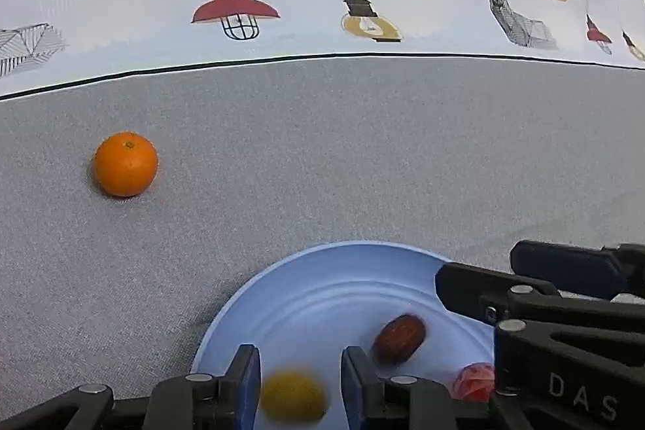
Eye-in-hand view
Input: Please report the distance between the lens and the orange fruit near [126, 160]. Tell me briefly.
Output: Roughly 26.3 centimetres.
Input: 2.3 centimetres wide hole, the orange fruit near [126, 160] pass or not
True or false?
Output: False.
